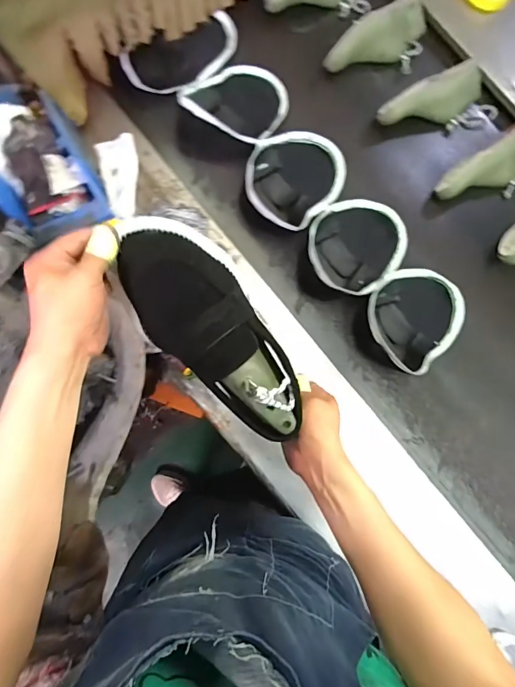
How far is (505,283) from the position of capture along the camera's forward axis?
80.9cm

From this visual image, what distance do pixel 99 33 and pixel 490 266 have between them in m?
0.854

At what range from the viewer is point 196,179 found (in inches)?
31.55

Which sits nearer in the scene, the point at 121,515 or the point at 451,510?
the point at 451,510

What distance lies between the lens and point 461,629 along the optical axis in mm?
347

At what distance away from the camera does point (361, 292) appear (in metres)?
0.745

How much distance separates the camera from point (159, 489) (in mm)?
1264

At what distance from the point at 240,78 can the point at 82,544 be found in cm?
86.7

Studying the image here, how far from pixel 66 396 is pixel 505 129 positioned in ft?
3.316

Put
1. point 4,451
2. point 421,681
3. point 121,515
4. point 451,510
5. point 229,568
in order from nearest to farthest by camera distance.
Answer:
1. point 4,451
2. point 421,681
3. point 229,568
4. point 451,510
5. point 121,515

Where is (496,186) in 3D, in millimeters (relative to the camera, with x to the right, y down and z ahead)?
(501, -329, 824)

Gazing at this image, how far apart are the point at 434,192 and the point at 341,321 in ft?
1.155

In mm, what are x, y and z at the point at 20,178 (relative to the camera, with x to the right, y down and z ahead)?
(-395, -275, 651)

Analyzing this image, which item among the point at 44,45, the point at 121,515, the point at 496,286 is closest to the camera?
the point at 44,45

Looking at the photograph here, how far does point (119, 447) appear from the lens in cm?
67.0

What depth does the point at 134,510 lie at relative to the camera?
51.66 inches

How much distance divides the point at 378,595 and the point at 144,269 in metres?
0.380

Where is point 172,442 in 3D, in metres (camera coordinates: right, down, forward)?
(-0.293, 0.339, 1.361)

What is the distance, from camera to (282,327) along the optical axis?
0.736 metres

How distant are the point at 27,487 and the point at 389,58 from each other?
101.1 cm

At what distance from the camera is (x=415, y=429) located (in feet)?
2.572

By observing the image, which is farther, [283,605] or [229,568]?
[229,568]
